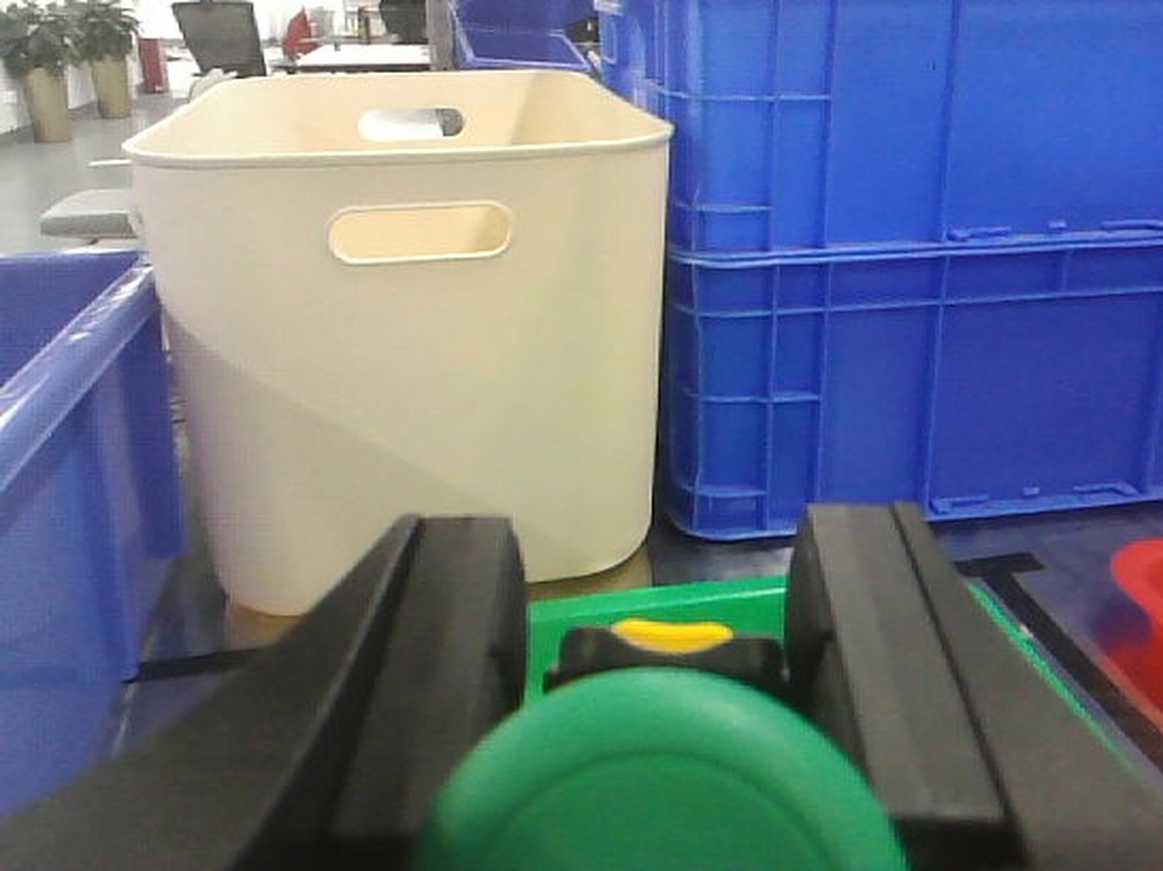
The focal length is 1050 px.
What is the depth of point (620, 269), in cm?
48.9
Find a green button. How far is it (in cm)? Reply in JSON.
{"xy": [659, 789], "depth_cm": 7.4}
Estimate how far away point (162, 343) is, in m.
0.49
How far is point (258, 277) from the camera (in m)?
0.45
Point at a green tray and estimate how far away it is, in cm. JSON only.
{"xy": [738, 607], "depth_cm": 47.2}
